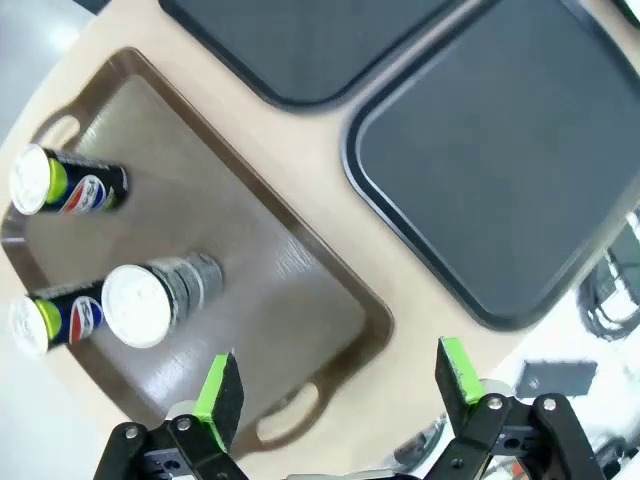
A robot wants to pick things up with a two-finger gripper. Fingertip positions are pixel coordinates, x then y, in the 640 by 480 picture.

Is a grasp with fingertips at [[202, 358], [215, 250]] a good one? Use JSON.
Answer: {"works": false, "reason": "slips"}

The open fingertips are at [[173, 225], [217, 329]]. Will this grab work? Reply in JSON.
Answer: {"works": false, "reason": "slips"}

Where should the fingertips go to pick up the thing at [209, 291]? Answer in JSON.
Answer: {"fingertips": [[133, 247], [179, 345]]}

